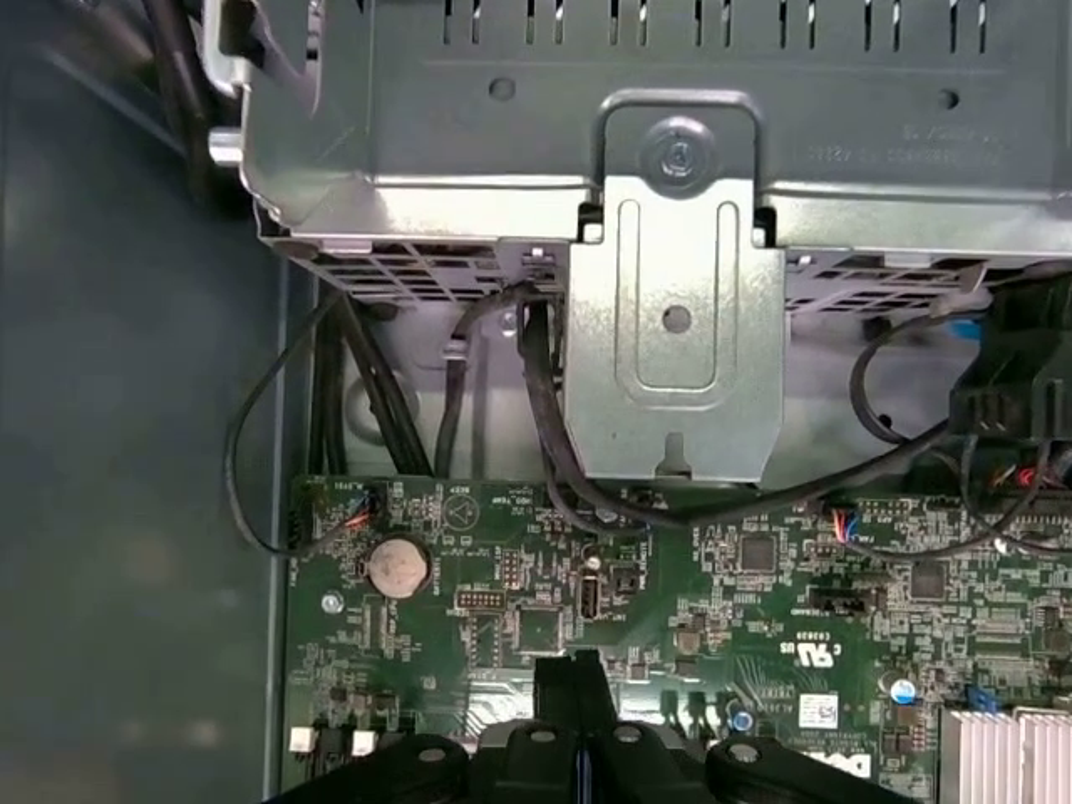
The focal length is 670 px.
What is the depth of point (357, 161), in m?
0.142
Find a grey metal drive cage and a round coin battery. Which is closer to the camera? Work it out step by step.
Grey metal drive cage: pixel (670, 302), depth ≈ 14.8 cm
Round coin battery: pixel (397, 568), depth ≈ 22.5 cm
Compare the depths: 14.8 < 22.5
Closer to the camera: grey metal drive cage
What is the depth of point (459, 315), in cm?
24.6
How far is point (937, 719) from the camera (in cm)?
22.4
